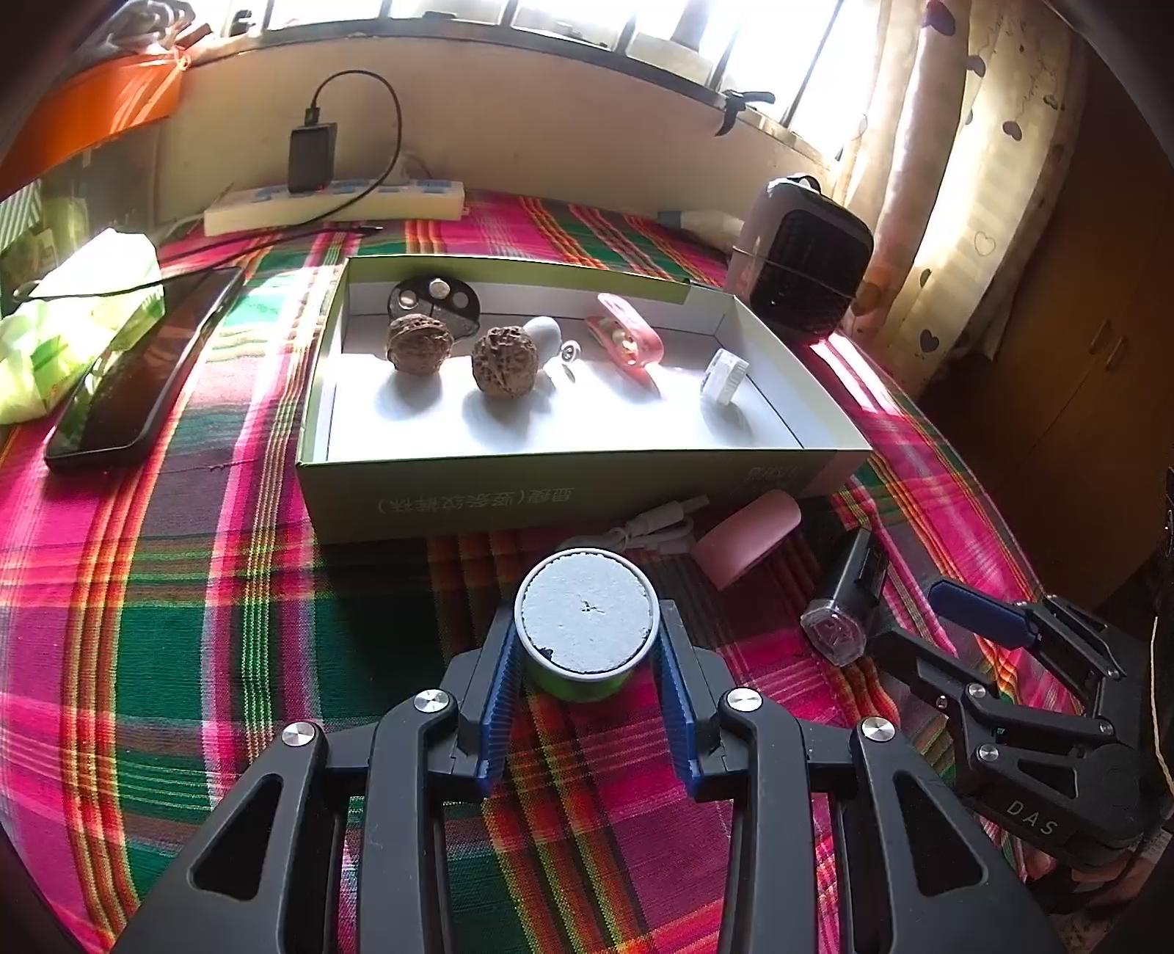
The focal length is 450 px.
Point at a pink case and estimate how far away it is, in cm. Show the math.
Location: (743, 538)
Edge pixels: (732, 515), (765, 556)
Apparent size = √((765 - 732)² + (556 - 515)²) = 53 px
Physical size ≈ 1.8 cm
Depth = focal length × physical size / apparent size = 450 × 1.8 / 53 = 15.3 cm
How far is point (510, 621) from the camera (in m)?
0.107
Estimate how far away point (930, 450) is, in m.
0.324
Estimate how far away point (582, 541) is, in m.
0.146
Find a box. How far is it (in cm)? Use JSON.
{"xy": [532, 465], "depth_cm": 12.5}
